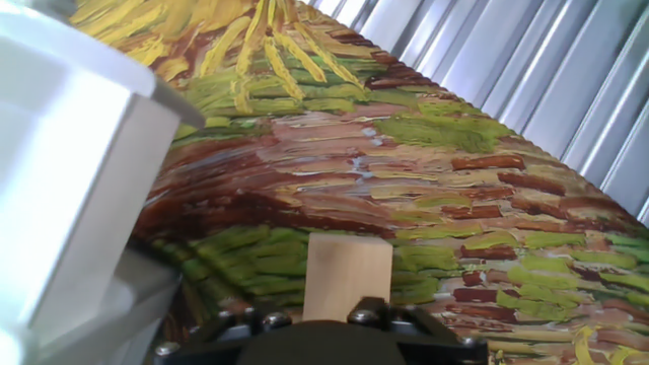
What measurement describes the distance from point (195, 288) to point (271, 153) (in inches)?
4.93

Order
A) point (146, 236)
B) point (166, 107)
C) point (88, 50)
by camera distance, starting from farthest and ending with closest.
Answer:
point (146, 236), point (166, 107), point (88, 50)

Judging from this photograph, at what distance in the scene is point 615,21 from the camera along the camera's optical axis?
38.4cm

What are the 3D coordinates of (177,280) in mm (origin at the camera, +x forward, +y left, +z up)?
(365, 119, -81)

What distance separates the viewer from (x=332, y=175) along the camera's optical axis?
37.5 cm

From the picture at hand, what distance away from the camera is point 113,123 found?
7.46 inches

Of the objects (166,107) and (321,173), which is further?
(321,173)

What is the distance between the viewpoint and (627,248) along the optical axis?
0.370 meters

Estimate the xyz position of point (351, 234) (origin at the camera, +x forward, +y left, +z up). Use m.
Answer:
(0.373, -0.019, -0.046)

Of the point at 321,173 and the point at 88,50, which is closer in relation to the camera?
the point at 88,50

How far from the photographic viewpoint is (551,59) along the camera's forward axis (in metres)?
0.382

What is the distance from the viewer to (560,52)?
0.383 meters

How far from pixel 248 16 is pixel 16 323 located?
11.14 inches

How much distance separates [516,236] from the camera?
37.3cm

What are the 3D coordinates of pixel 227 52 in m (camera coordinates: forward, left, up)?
(0.379, 0.082, 0.104)

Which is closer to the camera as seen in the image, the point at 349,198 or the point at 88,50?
the point at 88,50

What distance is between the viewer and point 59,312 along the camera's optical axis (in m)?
0.208

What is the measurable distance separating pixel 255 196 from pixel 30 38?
8.21 inches

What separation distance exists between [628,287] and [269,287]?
0.945ft

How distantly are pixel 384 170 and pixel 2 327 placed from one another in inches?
10.72

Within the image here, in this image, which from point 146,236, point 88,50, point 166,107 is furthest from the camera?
point 146,236

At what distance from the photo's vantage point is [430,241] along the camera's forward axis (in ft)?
1.227

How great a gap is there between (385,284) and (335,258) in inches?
1.55
